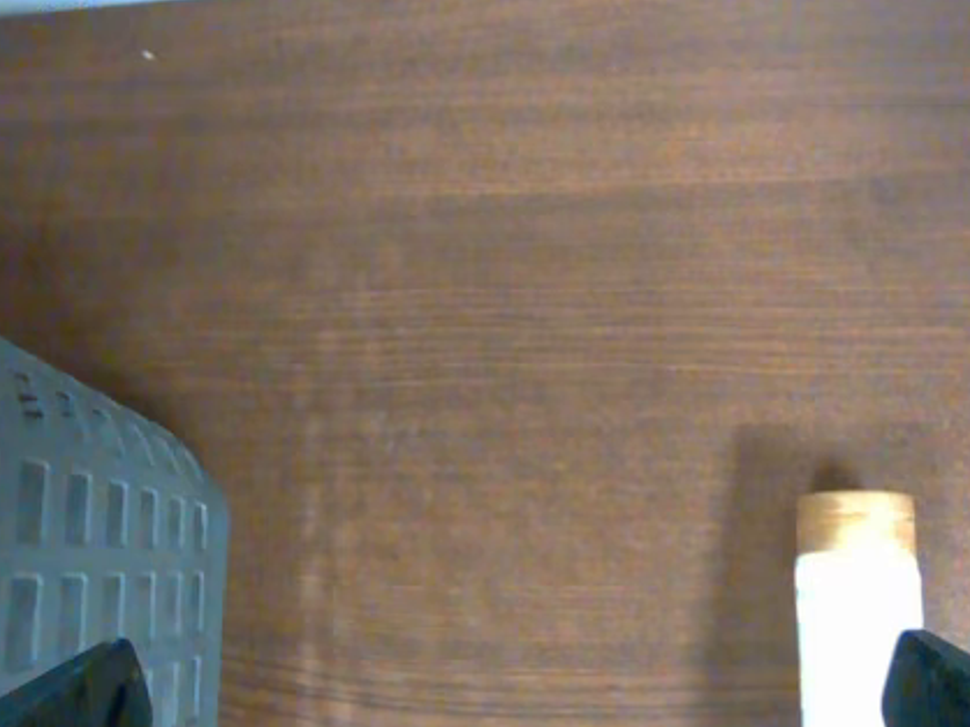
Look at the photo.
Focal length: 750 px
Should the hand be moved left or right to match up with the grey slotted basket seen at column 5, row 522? Left.
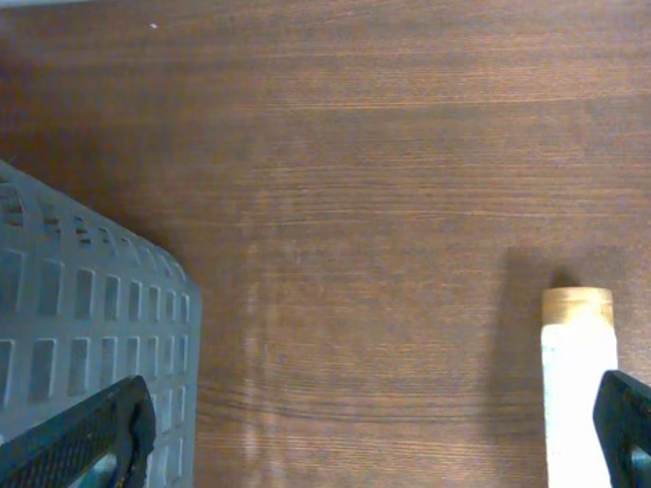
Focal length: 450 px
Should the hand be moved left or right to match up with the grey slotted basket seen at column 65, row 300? Left.
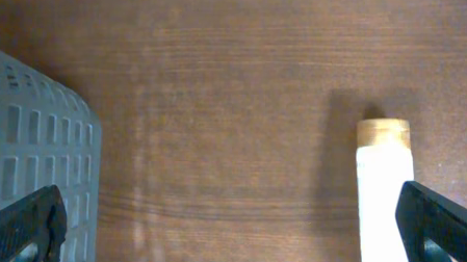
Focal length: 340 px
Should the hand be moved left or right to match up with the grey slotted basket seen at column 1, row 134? Left.
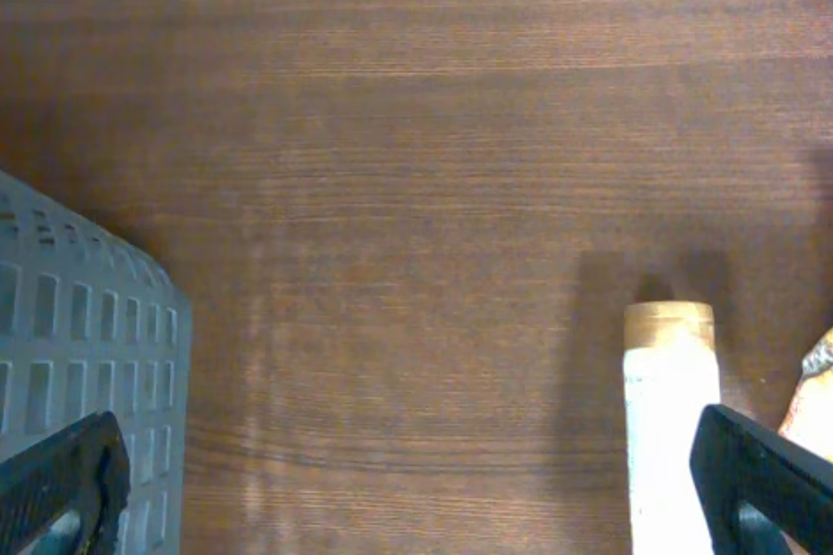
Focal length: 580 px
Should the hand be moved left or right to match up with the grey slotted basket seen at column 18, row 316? Left.
